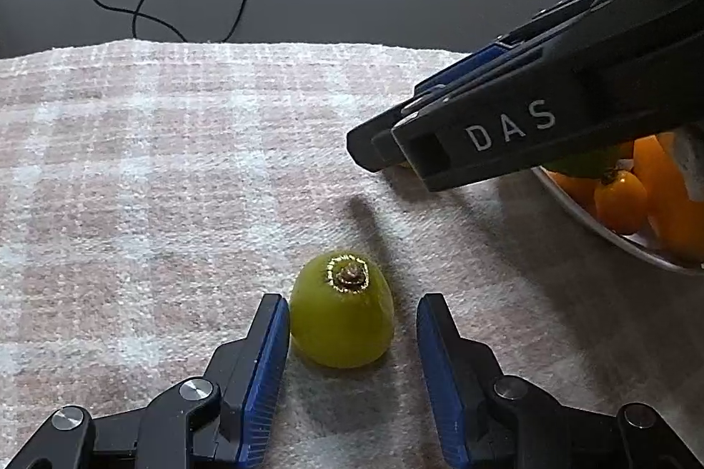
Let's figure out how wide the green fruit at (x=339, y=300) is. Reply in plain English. To grasp the green fruit at (x=339, y=300), the gripper must open about 2.9 centimeters.
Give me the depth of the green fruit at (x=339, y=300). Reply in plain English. The green fruit at (x=339, y=300) appears at a camera distance of 11.4 centimeters.
